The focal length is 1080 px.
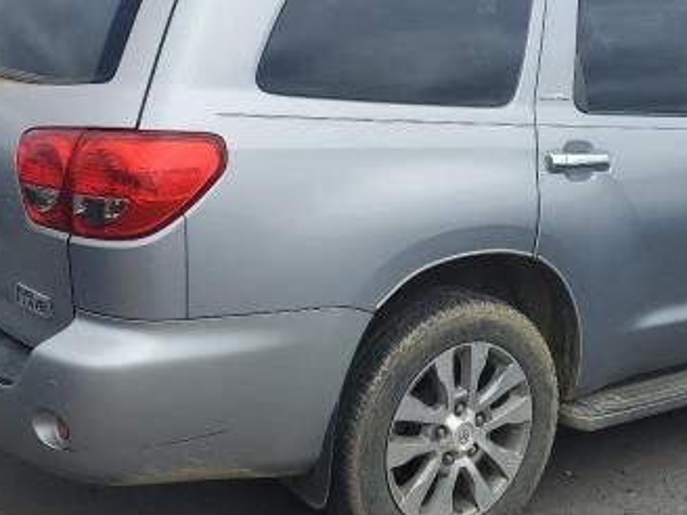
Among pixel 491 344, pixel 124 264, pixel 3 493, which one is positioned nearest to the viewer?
pixel 124 264

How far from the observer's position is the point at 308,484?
3.00 m

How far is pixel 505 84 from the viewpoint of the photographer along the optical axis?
123 inches

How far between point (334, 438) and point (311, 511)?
71 centimetres

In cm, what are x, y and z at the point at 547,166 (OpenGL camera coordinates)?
(60, 27, -312)

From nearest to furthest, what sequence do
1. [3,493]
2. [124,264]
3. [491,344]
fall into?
1. [124,264]
2. [491,344]
3. [3,493]

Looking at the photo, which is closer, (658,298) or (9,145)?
(9,145)

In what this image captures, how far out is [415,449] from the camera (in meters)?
3.03

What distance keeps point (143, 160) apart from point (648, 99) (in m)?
1.76

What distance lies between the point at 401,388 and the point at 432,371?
0.13 m

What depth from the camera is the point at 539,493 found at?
3.67 metres

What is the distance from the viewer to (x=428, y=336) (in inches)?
116

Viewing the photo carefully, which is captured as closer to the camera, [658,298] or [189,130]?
[189,130]

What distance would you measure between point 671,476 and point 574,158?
1.36 m

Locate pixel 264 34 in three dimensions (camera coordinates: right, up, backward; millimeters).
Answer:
(-192, 554, -2713)

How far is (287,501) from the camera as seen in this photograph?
3.62 m

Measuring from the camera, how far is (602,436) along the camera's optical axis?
4171 millimetres

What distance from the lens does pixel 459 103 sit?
3.02 meters

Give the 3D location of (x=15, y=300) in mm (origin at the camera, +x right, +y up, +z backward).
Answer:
(-828, -108, -2881)

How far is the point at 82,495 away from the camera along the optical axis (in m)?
3.65

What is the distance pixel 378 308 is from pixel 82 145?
83cm

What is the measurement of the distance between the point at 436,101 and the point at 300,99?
1.43 ft
